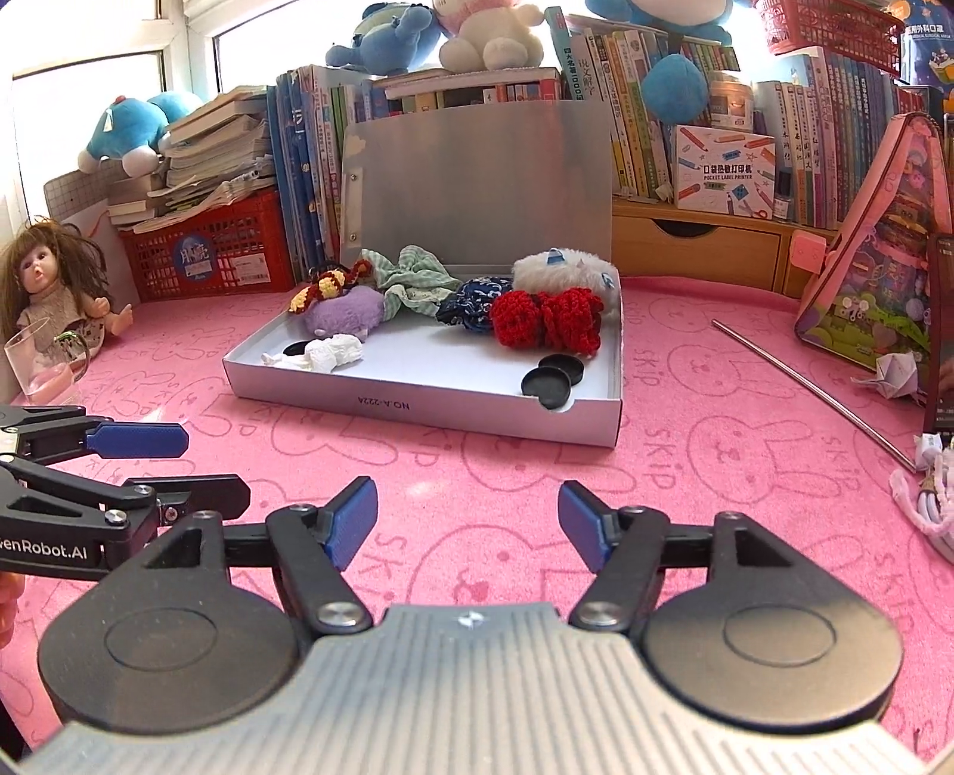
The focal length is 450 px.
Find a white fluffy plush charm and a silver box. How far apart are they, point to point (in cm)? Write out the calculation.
White fluffy plush charm: pixel (554, 270), depth: about 34.8 cm
Silver box: pixel (485, 186), depth: about 45.7 cm
Difference in the image plane: about 13.4 cm
Depth difference = 45.7 - 34.8 = 10.9 cm
Distance = sqrt(difference in the image plane^2 + depth difference^2) = sqrt(13.4^2 + 10.9^2) = 17.3 cm
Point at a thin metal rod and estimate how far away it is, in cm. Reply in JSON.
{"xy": [833, 402], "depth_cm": 25.7}
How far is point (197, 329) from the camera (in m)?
0.485
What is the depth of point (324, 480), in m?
0.250
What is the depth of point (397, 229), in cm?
49.4
